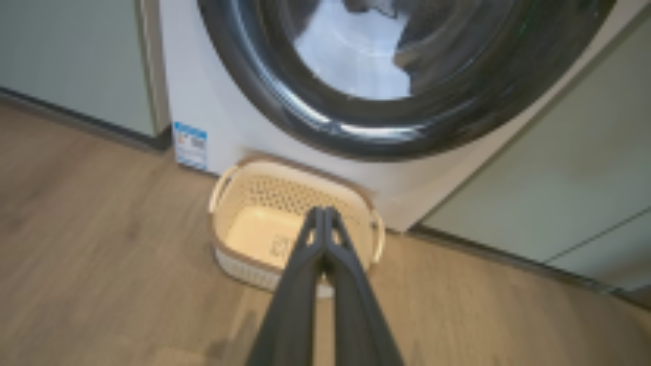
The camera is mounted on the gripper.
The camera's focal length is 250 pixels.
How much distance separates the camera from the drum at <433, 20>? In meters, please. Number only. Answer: 0.314
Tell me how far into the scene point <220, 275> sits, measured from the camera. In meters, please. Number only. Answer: 0.473
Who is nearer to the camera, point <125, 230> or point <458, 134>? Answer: point <458, 134>
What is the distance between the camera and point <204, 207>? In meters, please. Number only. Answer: 0.553
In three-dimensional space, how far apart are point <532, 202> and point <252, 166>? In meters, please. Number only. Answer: 0.595
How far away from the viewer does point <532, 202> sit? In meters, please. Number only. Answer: 0.518
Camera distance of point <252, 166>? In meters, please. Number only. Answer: 0.499
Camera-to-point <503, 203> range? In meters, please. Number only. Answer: 0.530
